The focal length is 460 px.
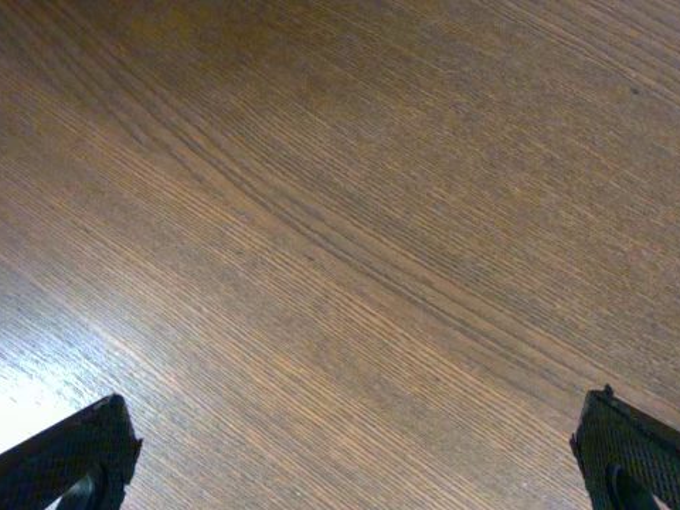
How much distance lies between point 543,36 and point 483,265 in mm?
133

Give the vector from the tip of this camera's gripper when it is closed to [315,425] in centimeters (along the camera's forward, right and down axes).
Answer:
(14.4, -1.6, 5.5)

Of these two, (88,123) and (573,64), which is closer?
(573,64)

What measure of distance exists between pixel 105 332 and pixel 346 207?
0.15m

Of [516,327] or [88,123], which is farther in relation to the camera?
[88,123]

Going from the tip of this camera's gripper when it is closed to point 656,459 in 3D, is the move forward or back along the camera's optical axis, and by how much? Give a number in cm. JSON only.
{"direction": "back", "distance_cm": 2.6}

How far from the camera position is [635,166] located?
0.23 meters

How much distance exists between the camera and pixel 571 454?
21.9 centimetres

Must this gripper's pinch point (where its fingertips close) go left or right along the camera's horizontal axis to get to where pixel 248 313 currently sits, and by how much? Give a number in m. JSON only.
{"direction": "left", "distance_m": 0.052}

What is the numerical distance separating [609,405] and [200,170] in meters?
0.24

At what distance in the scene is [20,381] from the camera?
265 mm

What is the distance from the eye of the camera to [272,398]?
244 mm

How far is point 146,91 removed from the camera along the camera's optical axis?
0.913 feet

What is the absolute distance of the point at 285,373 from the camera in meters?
0.24

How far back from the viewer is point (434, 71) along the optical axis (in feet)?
0.84

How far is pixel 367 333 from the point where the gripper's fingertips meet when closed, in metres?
0.15

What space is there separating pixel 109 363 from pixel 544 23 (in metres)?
0.31

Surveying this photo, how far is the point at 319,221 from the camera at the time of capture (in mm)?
253

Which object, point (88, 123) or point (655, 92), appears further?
point (88, 123)

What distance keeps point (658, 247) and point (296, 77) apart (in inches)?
8.46

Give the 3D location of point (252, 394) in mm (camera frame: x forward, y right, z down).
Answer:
(245, -46, 74)

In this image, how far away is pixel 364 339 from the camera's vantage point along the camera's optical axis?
0.24m

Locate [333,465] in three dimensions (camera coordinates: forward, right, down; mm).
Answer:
(235, -3, 108)

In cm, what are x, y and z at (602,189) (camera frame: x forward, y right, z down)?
(23.3, 13.7, -3.4)

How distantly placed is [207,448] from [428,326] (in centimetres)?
13.3
